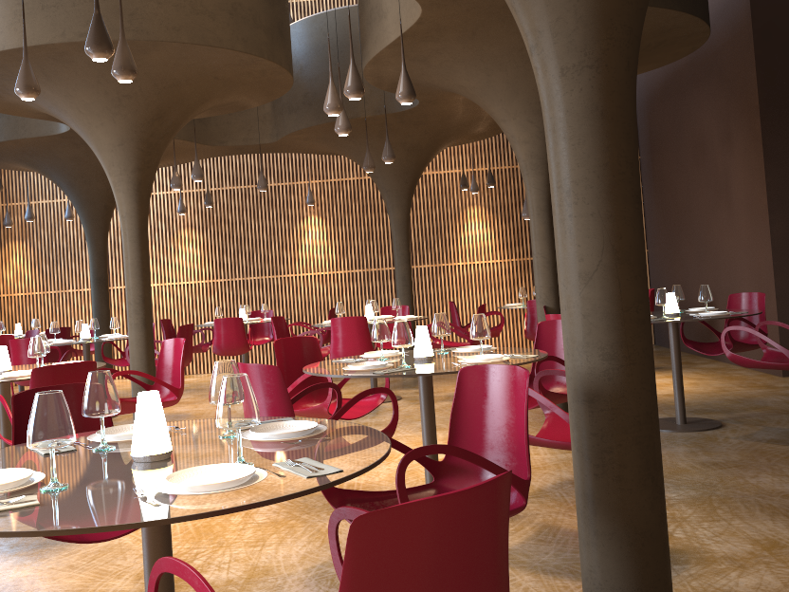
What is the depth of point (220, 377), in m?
3.220
